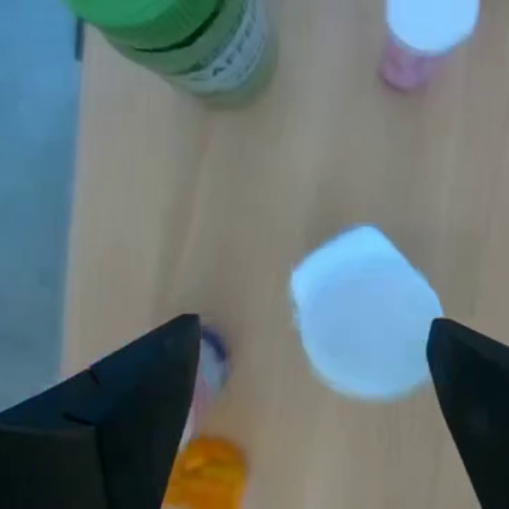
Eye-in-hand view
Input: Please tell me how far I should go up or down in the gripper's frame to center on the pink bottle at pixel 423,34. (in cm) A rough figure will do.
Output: up by 7 centimetres
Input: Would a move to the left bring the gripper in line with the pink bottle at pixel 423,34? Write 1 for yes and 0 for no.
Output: 0
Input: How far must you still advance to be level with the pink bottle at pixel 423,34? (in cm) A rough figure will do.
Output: 6 centimetres
